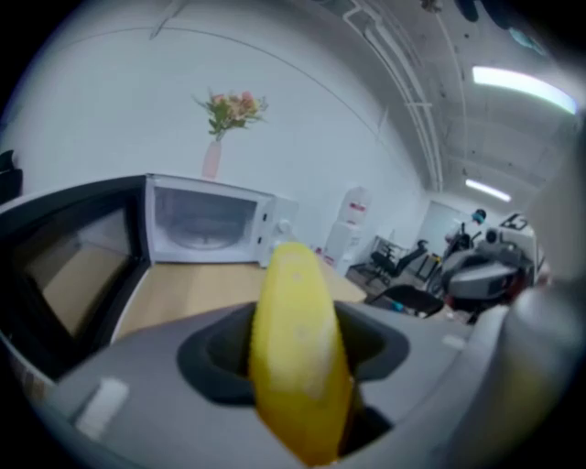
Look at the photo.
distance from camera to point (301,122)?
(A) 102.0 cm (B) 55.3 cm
(A) 102.0 cm

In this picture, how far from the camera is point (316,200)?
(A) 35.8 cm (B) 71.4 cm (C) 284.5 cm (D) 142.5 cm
(D) 142.5 cm

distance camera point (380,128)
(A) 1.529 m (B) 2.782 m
(A) 1.529 m

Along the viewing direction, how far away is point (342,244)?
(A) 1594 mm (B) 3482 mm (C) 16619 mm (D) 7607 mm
(A) 1594 mm

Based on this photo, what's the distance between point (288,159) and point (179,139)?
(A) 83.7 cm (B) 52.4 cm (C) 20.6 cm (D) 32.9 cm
(A) 83.7 cm

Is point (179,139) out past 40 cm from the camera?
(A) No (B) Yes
(B) Yes

